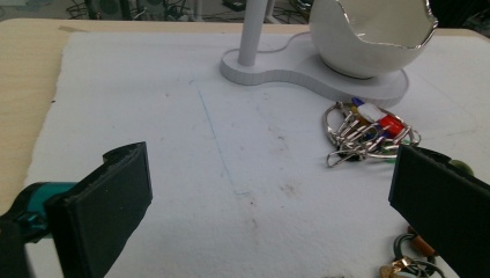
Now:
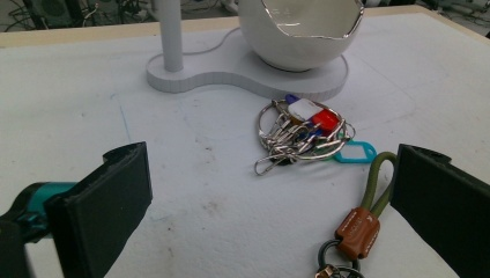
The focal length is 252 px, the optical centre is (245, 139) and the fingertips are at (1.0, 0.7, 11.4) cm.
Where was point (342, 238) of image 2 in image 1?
[416, 233]
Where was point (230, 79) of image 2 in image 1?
[297, 78]
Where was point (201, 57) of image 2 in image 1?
[269, 56]
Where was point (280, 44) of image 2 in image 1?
[349, 49]
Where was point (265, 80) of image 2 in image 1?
[330, 82]
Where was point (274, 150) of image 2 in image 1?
[344, 145]
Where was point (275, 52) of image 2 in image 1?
[343, 57]
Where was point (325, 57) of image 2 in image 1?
[391, 66]
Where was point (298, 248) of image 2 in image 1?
[372, 237]
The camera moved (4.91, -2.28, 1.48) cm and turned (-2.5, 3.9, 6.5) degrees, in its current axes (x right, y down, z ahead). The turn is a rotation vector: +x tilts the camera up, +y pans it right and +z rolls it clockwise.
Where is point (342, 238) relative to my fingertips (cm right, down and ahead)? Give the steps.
In image 1: (416, 233)
Lens distortion: small
Corrected for the turn = (416, 233) rotated by (2.5, -3.9, -6.5) degrees = (398, 199)
Disparity in x = 398 - 342 = 56 px
Pixels from centre = 398 - 245 = 153 px
Depth = (focal length * move right - pixels from centre * move ahead) / disparity = (252 * 4.91 - 153 * 1.48) / 56 = (1237.32 - 226.44) / 56 = 1010.88 / 56 = 18.1 cm
Right of the camera = (x - centre x) * depth / focal length = (342 - 245) * 18.1 / 252 = 7.0 cm
Down from the camera = (y - centre y) * depth / focal length = (238 - 139) * 18.1 / 252 = 7.1 cm
From the fingertips = (right, down, depth) - fingertips = (7.0, 7.1, 18.1) - (1.0, 0.7, 11.4) = (6.0, 6.4, 6.7) cm
Would the fingertips close on that exact spot? no
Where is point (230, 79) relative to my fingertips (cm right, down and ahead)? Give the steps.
In image 1: (297, 78)
Lens distortion: small
Corrected for the turn = (297, 78) rotated by (2.5, -3.9, -6.5) degrees = (272, 62)
Disparity in x = 272 - 230 = 42 px
Pixels from centre = 272 - 245 = 27 px
Depth = (focal length * move right - pixels from centre * move ahead) / disparity = (252 * 4.91 - 27 * 1.48) / 42 = (1237.32 - 39.96) / 42 = 1197.36 / 42 = 28.5 cm
Right of the camera = (x - centre x) * depth / focal length = (230 - 245) * 28.5 / 252 = -1.7 cm
Down from the camera = (y - centre y) * depth / focal length = (79 - 139) * 28.5 / 252 = -6.8 cm
From the fingertips = (right, down, depth) - fingertips = (-1.7, -6.8, 28.5) - (1.0, 0.7, 11.4) = (-2.7, -7.5, 17.1) cm
Would the fingertips close on that exact spot? no
